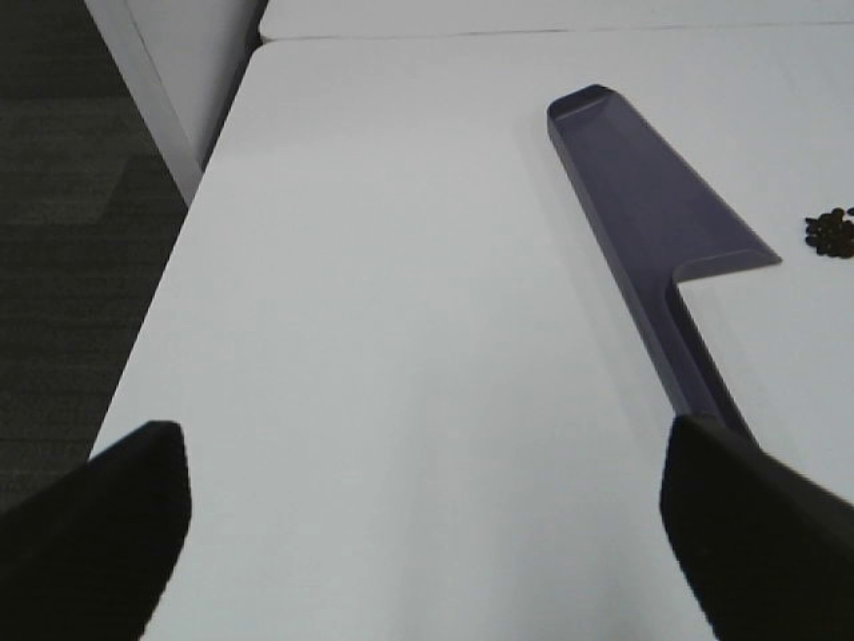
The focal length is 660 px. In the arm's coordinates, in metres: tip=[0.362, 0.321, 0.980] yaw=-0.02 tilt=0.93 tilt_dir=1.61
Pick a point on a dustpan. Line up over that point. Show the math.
Dustpan: at (654, 215)
Where the gripper would land: (450, 620)
Gap right in the picture ≈ 0.151 m
Gap up in the picture ≈ 0.264 m
Picture right, in the arm's axes = (cos(yaw), sin(yaw)) = (cos(-0.02), sin(-0.02)) = (1.000, -0.020)
Picture up, in the arm's axes = (-sin(yaw), cos(yaw)) = (0.020, 1.000)
Move = gap right * picture right + gap up * picture up = 0.151 * (1.000, -0.020) + 0.264 * (0.020, 1.000) = (0.156, 0.261) m
Goal = tip + move = (0.362, 0.321) + (0.156, 0.261) = (0.518, 0.582) m
Distance to move = sqrt(0.156^2 + 0.261^2) = 0.304 m
Already lined up (within 0.02 m)? 0.304 >= 0.02, so no
